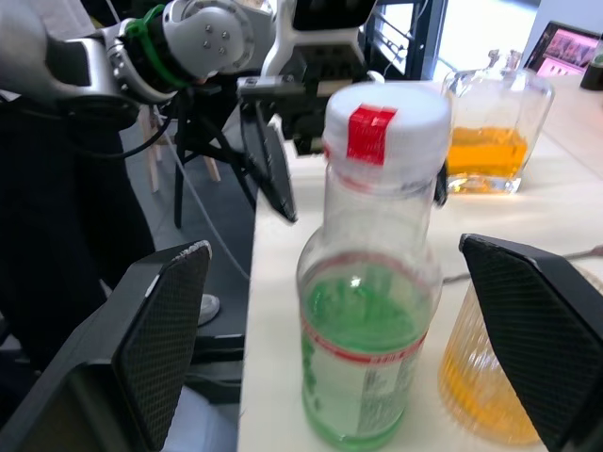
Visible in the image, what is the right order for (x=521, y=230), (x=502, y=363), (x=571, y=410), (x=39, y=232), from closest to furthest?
1. (x=571, y=410)
2. (x=502, y=363)
3. (x=521, y=230)
4. (x=39, y=232)

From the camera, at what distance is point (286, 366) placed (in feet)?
0.831

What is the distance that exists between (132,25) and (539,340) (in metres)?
0.324

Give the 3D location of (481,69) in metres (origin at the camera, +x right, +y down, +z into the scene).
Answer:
(0.173, -0.149, 0.363)

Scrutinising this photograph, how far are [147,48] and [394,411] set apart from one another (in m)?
0.297

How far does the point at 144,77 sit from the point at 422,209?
263 millimetres

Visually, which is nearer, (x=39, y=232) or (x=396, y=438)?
(x=396, y=438)

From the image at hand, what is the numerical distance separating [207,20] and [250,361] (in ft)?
0.788

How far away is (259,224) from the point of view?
370 millimetres

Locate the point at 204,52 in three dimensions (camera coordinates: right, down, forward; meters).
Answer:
(-0.075, -0.126, 0.277)

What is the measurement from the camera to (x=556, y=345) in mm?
67

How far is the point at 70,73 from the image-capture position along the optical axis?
0.919 ft

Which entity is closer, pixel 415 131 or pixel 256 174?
pixel 415 131

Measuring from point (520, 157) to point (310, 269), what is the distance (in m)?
0.322

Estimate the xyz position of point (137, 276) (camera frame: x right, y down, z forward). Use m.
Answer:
(-0.033, 0.011, 0.072)

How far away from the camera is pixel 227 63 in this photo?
28.4 centimetres

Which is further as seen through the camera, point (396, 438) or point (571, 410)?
point (396, 438)

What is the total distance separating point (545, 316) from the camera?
0.228 feet

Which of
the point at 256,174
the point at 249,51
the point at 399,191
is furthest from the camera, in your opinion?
the point at 249,51

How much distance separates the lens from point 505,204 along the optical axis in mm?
396

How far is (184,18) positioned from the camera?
26.8 centimetres

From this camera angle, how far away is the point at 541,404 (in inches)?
2.81

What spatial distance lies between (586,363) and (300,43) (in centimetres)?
19.5
